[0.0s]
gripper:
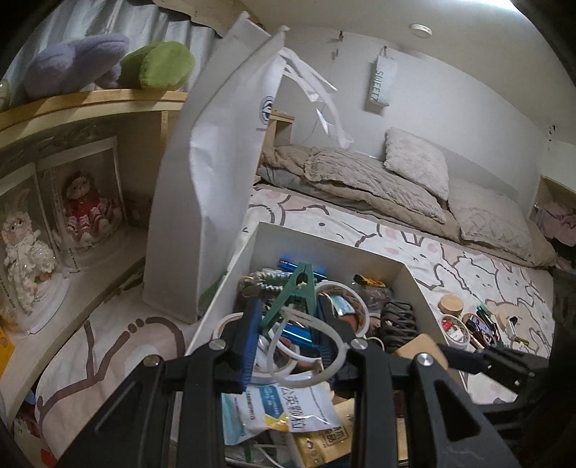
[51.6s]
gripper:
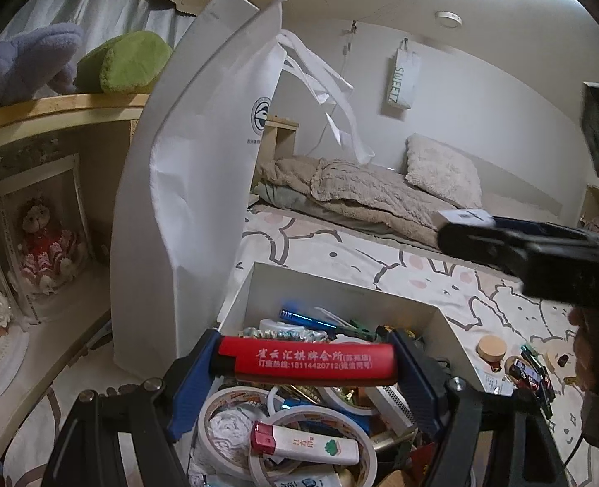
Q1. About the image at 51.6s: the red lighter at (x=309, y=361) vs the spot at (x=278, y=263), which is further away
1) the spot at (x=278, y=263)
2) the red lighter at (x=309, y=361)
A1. 1)

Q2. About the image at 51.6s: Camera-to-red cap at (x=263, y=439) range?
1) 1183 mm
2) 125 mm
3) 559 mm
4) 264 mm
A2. 2)

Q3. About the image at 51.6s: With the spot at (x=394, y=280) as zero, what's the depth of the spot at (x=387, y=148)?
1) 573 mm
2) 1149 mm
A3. 1)

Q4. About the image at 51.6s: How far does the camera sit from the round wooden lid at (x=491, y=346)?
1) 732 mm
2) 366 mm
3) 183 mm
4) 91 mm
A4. 2)

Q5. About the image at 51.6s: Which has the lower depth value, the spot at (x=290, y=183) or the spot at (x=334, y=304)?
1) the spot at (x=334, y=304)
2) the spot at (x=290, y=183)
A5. 1)

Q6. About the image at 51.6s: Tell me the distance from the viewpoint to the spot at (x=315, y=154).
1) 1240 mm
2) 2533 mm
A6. 1)

